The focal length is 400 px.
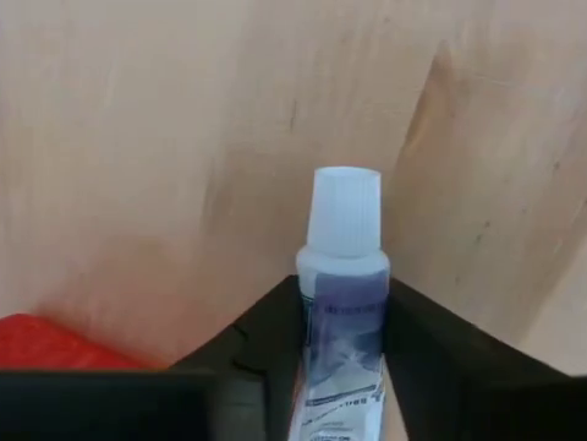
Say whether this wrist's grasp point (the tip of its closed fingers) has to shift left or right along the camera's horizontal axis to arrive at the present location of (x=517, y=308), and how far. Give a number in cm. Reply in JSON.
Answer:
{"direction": "right", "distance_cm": 4.1}

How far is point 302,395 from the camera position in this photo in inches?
3.67

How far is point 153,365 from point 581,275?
0.402 ft

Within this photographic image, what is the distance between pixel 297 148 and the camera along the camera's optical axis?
9.7 cm

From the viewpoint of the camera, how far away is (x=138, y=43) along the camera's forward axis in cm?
9.8

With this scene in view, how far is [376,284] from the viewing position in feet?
0.278

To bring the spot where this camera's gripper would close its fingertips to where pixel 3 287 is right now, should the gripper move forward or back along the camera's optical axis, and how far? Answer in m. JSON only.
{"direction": "forward", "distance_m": 0.021}

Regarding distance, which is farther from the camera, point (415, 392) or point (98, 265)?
point (98, 265)

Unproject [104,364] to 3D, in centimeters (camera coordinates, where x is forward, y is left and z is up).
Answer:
(11.4, 5.3, -4.1)

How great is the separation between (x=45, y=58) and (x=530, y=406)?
12.5cm

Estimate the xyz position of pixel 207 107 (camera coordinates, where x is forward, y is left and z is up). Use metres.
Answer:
(0.099, 0.021, 0.028)

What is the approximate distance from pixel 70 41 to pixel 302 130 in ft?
0.205

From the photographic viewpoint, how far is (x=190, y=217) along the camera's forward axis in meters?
0.109

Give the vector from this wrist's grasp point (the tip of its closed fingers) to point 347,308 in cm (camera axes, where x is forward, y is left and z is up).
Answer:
(-2.3, 0.4, 0.0)

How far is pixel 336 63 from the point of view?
0.089 meters

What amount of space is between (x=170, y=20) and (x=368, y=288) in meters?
0.077

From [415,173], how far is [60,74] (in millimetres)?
93

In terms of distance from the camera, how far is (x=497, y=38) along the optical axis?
8.1 centimetres

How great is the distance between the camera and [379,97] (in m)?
0.089

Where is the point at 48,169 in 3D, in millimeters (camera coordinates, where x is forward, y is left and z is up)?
(114, 68, 14)

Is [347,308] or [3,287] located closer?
[347,308]

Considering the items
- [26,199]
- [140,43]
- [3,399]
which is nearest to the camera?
[3,399]

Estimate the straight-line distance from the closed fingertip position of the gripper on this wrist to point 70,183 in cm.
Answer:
8.3

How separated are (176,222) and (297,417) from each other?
5.9cm

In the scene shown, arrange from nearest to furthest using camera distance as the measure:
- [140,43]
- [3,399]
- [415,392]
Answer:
1. [3,399]
2. [415,392]
3. [140,43]

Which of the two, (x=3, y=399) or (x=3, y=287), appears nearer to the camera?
(x=3, y=399)

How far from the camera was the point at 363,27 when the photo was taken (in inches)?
3.39
